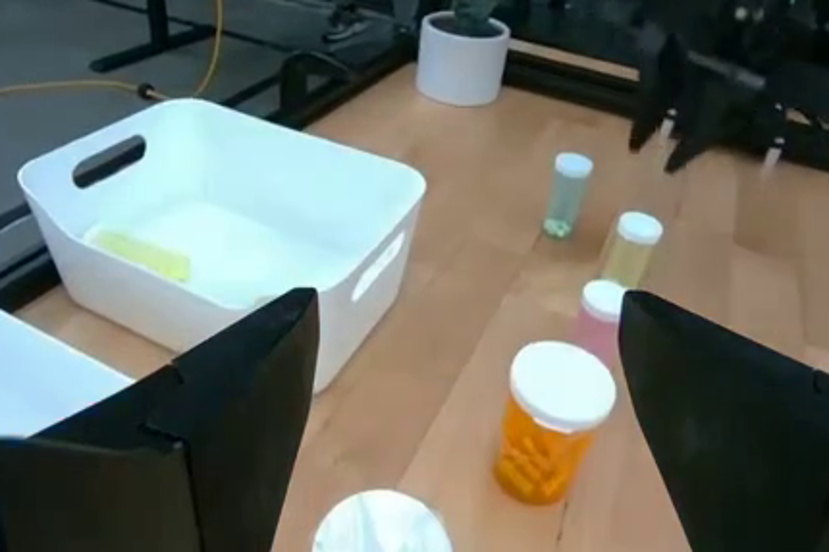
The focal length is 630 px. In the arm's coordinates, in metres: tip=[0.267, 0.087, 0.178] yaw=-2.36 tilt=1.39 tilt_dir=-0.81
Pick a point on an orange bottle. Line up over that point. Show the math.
Orange bottle: at (544, 423)
Going straight down, the gripper lands: below the image
Gap right in the image ≈ 0.059 m
Gap up in the image ≈ 0.091 m
Image right, in the arm's axes = (cos(yaw), sin(yaw)) = (cos(-2.36), sin(-2.36)) = (-0.710, -0.704)
Image up, in the arm's axes = (-sin(yaw), cos(yaw)) = (0.704, -0.710)
Move = gap right · image right + gap up · image up = 0.059 · (-0.710, -0.704) + 0.091 · (0.704, -0.710) = (0.022, -0.106) m
Goal = tip + move = (0.267, 0.087) + (0.022, -0.106) = (0.289, -0.019) m
Length of the move = √(0.022² + (-0.106)²) = 0.108 m
Lined up before moving (within 0.02 m)? 0.108 ≥ 0.02, so no
